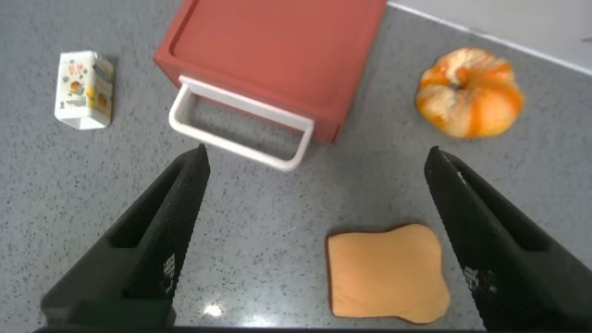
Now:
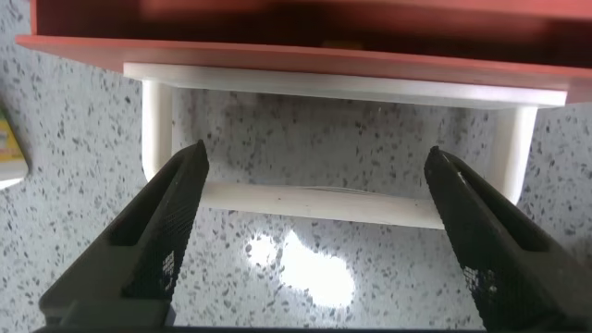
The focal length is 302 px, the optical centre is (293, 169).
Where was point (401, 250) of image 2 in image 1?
[262, 206]
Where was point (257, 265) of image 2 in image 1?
hidden
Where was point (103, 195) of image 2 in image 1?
[136, 144]
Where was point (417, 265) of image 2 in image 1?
[267, 216]
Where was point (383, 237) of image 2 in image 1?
[255, 198]
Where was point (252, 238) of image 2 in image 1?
hidden
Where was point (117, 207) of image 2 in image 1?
[140, 151]
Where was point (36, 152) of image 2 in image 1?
[116, 118]
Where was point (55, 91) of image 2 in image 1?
[137, 96]
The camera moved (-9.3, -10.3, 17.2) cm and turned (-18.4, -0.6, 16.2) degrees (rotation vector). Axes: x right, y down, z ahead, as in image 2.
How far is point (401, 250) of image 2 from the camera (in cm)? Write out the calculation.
Match in image 1: (262, 206)
Lens distortion: small
Without the rotation = (262, 206) rotated by (18.4, 0.6, -16.2) degrees = (263, 116)
Shift in x = 263 - 401 = -138 px
Pixels from centre = 263 - 293 = -30 px
Depth = (focal length * move right - pixels from centre * move ahead) / shift = (302 * (-9.3) - (-30) * 17.2) / (-138) = (-2808.6 - (-516)) / (-138) = -2292.6 / (-138) = 16.6 cm
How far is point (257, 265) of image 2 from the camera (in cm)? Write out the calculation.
Match in image 1: hidden, so can't triangulate
Depth ≈ 17.0 cm
